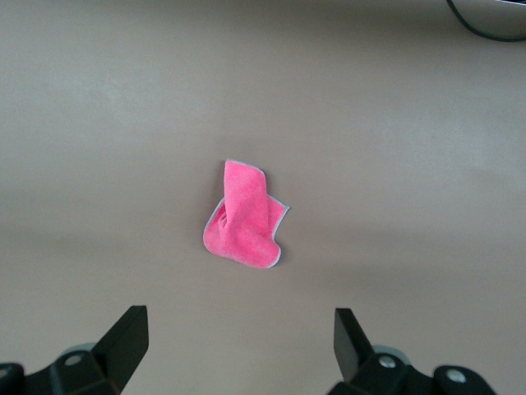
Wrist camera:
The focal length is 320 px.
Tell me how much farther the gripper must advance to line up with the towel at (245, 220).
Approx. 381mm.
